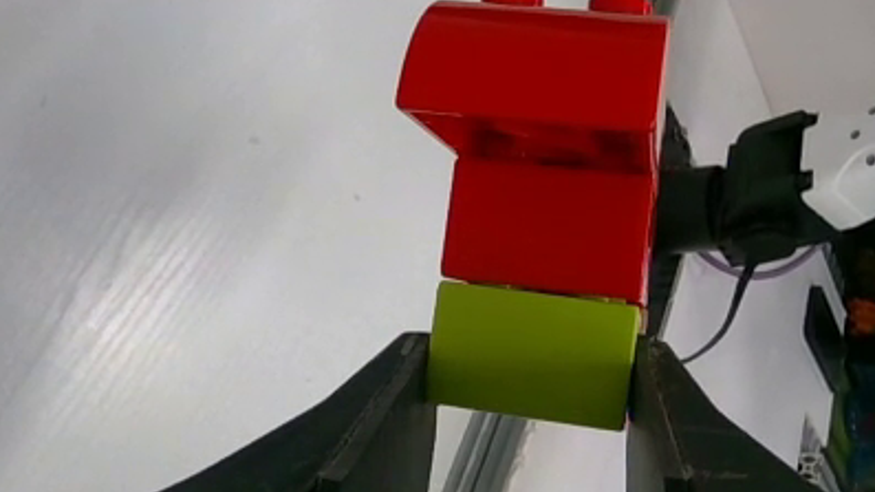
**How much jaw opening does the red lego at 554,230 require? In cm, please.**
It measures about 1.9 cm.

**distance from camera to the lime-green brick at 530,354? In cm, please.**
The camera is 13.5 cm from the lime-green brick at 530,354.

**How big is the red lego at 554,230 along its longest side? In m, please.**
About 0.032 m, I think.

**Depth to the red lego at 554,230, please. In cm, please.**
13.6 cm or so.

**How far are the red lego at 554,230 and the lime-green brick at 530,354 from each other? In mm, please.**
approx 20 mm

